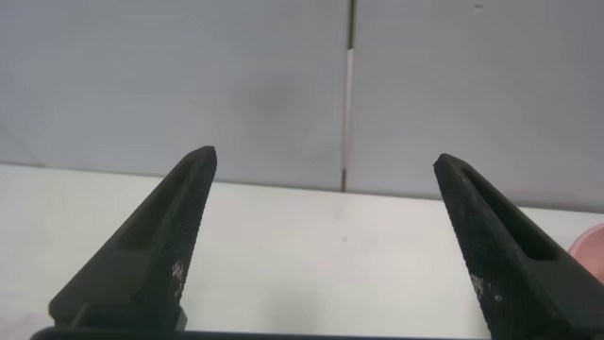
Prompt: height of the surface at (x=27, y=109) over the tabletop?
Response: Its height is 9.8 cm.

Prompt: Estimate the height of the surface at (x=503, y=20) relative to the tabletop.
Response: It's 18.2 cm up.

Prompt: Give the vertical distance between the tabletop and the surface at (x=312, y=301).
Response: It's 0.0 cm up.

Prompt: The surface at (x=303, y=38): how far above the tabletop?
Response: Its height is 17.0 cm.

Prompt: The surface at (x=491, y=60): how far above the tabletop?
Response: Its height is 15.5 cm.

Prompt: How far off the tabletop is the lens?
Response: It's 27.2 cm up.

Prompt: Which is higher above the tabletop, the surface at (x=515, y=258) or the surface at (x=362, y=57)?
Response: The surface at (x=515, y=258) is higher.

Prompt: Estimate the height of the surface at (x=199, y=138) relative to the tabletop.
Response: Its height is 6.9 cm.

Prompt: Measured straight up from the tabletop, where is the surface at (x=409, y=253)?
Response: It's 0.0 cm up.

